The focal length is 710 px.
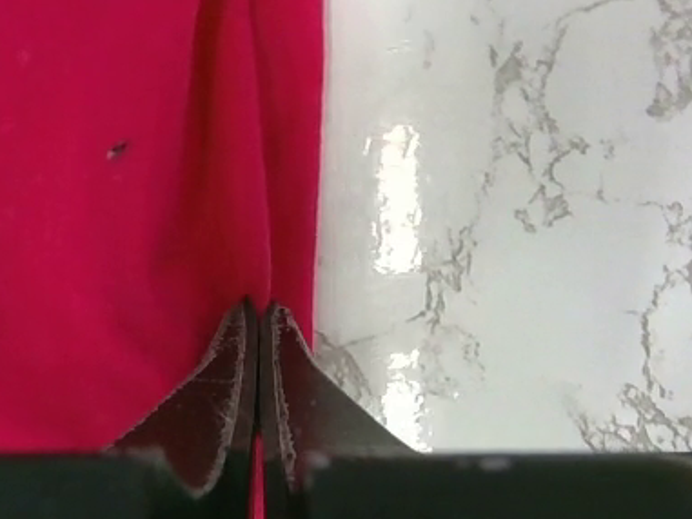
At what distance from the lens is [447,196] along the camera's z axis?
0.538ft

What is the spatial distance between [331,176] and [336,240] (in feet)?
0.048

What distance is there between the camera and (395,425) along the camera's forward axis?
6.85 inches

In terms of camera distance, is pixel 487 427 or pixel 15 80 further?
pixel 487 427

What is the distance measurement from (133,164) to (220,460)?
0.290 ft

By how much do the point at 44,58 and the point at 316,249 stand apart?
0.236ft

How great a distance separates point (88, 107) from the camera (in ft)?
0.470

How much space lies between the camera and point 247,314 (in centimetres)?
13.9

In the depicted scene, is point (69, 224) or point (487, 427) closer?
point (69, 224)

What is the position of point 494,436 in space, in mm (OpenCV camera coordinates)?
(35, 42, 177)

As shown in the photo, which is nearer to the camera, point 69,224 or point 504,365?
point 69,224

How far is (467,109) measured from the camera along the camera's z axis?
161 millimetres

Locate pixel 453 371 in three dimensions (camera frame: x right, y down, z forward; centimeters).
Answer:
(2.5, 2.6, 17.3)

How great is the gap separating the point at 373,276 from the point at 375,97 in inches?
1.61

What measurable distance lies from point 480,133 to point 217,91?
59 millimetres

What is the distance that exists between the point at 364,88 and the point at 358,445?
97 mm

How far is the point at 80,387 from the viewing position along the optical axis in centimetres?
15.3

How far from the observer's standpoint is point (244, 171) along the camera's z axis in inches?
5.96

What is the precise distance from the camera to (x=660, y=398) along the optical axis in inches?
7.05

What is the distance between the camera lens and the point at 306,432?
0.084 metres

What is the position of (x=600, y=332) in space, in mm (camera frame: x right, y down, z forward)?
(59, 17, 174)
